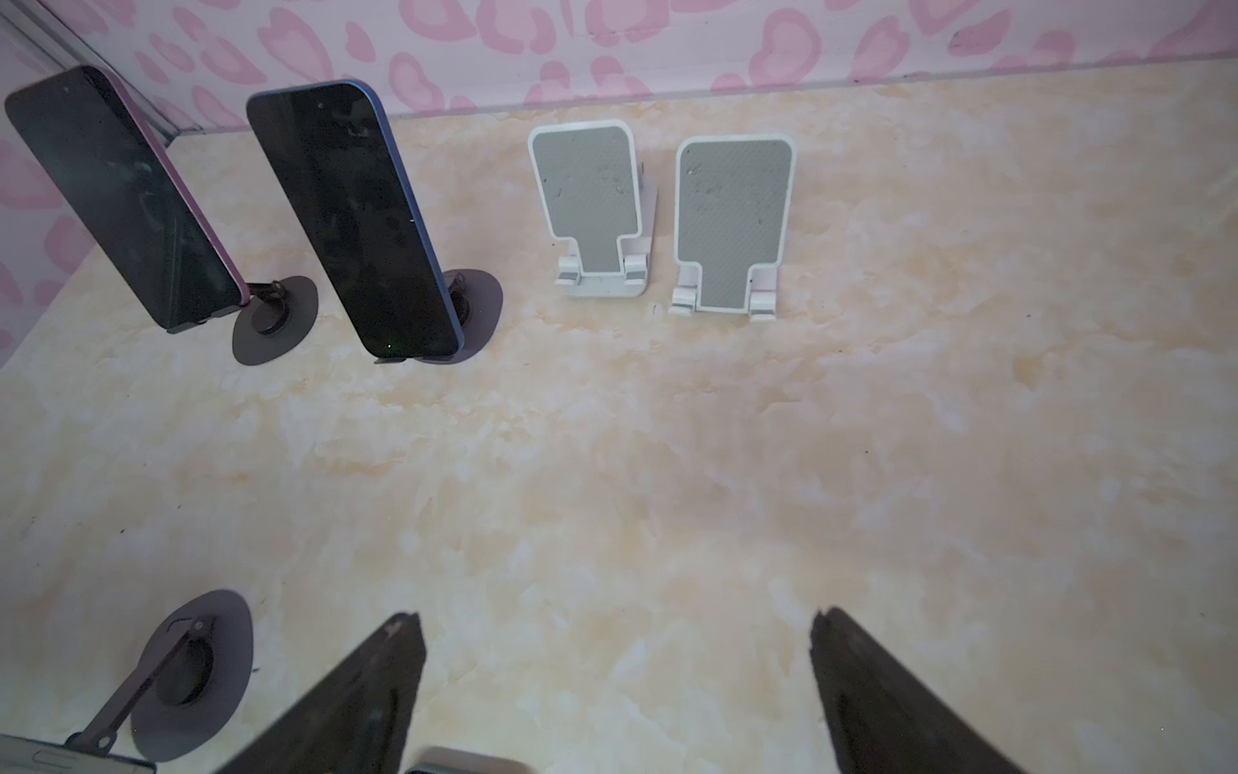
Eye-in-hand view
- The blue-edged phone seen at (x=320, y=127) stays put; if you carried the white phone stand seen at (x=732, y=170) there, would you move it right or left across the image?
= left
- Regarding the picture, is the blue-edged phone seen at (x=320, y=127) down or up from the purple-edged phone seen at (x=182, y=251)?
= up
- Relative to the white phone stand seen at (x=732, y=170), tell me if the purple-edged phone seen at (x=182, y=251) is right or left in the image.
= left
- Would the white phone stand seen at (x=732, y=170) be too wide to fit between fingers spread 100 millimeters apart?
= No.
